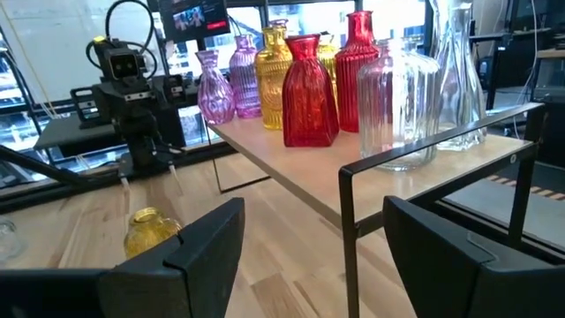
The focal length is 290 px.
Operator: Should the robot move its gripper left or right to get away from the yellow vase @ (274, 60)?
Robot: right
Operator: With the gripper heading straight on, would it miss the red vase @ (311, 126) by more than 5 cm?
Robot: No.
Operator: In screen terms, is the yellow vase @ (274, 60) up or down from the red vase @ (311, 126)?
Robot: up
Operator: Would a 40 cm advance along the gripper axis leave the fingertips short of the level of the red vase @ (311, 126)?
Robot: No.
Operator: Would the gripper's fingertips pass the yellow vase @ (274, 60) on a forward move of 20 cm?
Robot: No.
